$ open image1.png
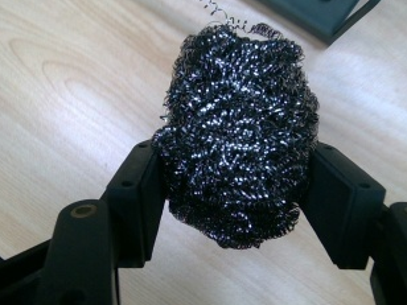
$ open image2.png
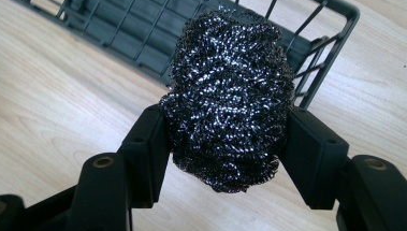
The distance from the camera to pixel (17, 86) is 26.0 cm.
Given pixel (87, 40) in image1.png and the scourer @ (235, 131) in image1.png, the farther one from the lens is pixel (87, 40) in image1.png.
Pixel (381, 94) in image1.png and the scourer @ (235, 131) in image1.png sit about 15.5 cm from each other.
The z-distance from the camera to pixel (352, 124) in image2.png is 22.6 cm.
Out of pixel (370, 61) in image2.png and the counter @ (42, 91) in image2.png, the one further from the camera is the counter @ (42, 91) in image2.png.
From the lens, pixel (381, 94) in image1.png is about 18.0 cm away.
